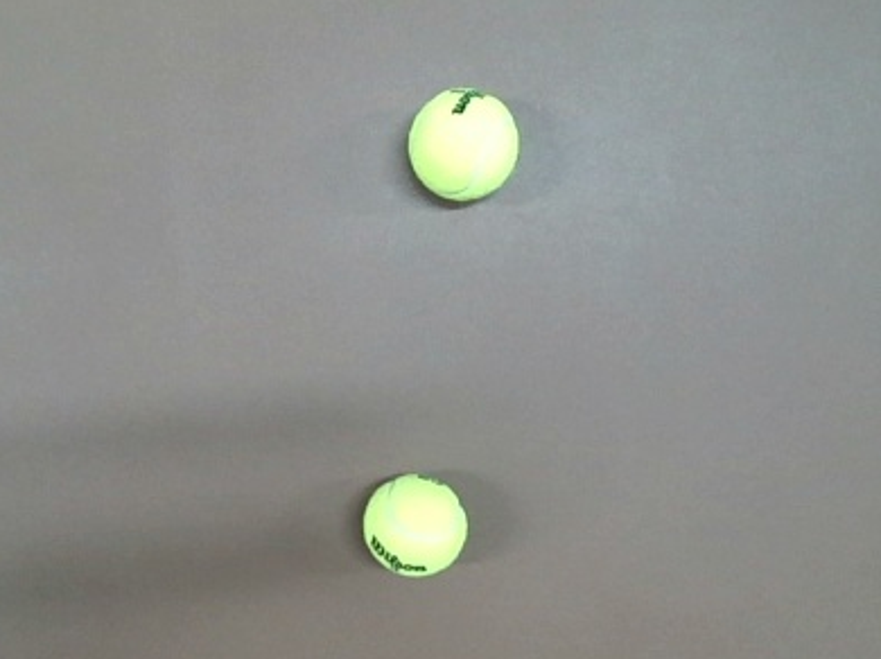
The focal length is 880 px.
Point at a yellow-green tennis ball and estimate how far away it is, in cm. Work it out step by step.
Position in the image: (464, 132)
Edges: (464, 89), (464, 199)
Span in pixels = 199 - 89 = 110 px
Physical span ≈ 6.5 cm
Distance from the camera = focal length * physical span / span in pixels = 880 * 6.5 / 110 = 52.0 cm
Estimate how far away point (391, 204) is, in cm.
58.4
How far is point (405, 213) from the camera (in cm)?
58.5
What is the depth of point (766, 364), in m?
0.60
